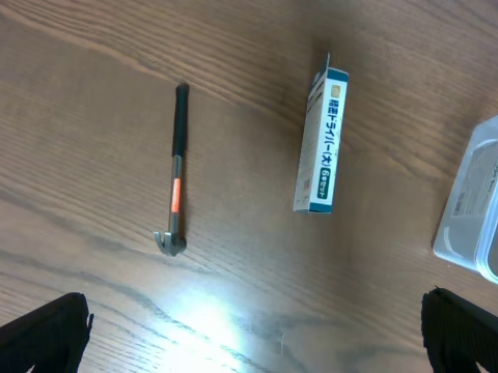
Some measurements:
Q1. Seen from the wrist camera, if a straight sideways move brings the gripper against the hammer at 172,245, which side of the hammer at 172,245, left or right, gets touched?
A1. right

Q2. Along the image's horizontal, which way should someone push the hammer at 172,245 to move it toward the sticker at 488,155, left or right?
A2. right

